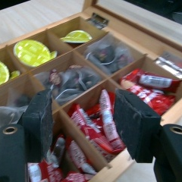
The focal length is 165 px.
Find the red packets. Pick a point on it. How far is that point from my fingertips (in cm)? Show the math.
Where the fingertips would meet: at (81, 100), depth ≈ 11.2 cm
Red packets: at (105, 114), depth ≈ 16.4 cm
Ahead = object depth - fingertip depth = 16.4 - 11.2 = 5.2 cm
Right of the fingertips ≈ 2.8 cm
Down from the fingertips ≈ 1.7 cm
Total distance = √(ahead² + right² + down²) = √(5.2² + 2.8² + 1.7²) = 6.1 cm
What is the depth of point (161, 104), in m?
0.168
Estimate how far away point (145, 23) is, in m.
0.404
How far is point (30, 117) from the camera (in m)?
0.067
